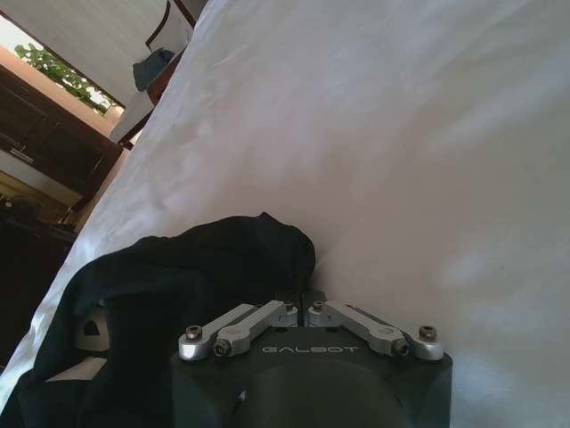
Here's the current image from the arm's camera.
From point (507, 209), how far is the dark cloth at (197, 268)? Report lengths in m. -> 0.174m
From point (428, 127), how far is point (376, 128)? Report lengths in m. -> 0.039m
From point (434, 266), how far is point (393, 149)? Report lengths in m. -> 0.087m
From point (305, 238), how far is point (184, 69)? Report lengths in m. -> 0.772m
